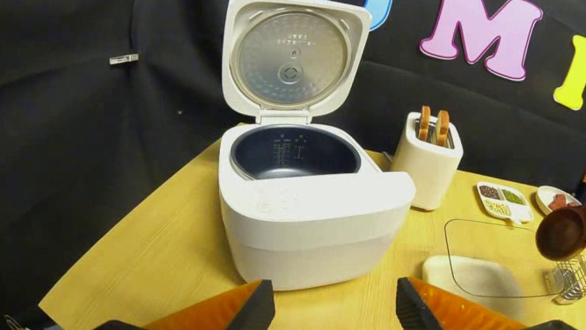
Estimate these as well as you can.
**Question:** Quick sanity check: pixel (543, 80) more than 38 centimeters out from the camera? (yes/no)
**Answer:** Yes

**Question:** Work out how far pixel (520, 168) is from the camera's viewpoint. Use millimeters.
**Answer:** Maybe 739 millimeters.

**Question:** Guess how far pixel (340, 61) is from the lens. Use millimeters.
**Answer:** Approximately 471 millimeters.

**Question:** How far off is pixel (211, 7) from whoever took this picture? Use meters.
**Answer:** 0.692 meters from the camera.

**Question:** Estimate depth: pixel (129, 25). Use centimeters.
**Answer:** It's roughly 68.9 centimeters from the lens.

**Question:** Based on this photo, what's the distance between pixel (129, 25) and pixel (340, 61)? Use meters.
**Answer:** Looks like 0.719 meters.

